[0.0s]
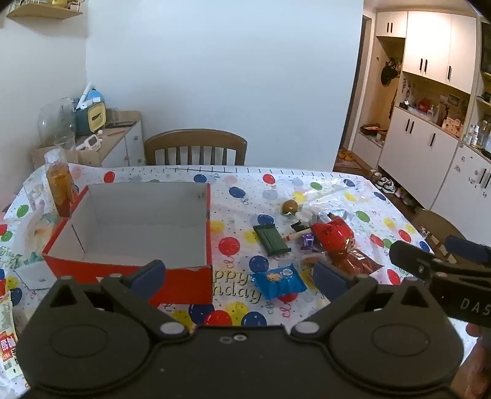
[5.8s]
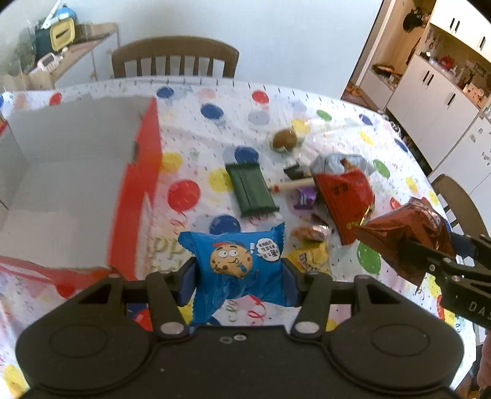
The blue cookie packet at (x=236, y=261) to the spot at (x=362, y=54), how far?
~126.8 inches
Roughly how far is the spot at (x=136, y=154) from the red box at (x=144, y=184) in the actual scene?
~1.7 inches
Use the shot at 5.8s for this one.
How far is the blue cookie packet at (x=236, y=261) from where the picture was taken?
~5.3 inches
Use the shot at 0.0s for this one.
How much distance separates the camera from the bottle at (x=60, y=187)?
~15.8 inches
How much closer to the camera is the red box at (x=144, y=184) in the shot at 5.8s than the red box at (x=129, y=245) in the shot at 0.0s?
8.0 inches
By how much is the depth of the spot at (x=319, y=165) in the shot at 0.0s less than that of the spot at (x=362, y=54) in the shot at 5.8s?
24.3 inches
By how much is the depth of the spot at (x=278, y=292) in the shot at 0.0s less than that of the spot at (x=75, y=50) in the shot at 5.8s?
6.6 inches
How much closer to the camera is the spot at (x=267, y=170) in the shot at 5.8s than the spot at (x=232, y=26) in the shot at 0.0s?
22.9 inches
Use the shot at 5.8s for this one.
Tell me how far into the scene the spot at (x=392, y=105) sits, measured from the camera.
~76.3 inches
